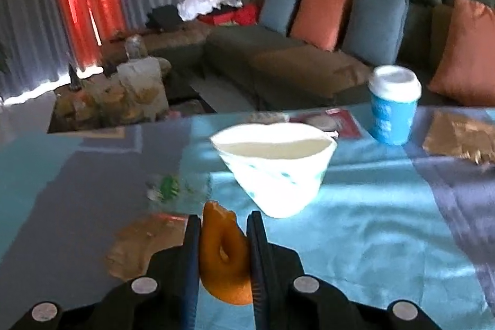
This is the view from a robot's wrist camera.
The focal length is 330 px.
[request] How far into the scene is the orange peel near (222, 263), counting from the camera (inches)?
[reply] 3.9 inches
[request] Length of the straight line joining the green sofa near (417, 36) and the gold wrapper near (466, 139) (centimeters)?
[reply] 128.3 centimeters
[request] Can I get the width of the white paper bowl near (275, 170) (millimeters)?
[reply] 78 millimeters
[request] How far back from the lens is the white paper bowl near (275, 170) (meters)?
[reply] 0.238 meters
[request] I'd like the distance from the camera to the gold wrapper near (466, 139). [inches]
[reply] 11.5 inches
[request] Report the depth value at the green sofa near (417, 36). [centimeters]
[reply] 127.7 centimeters
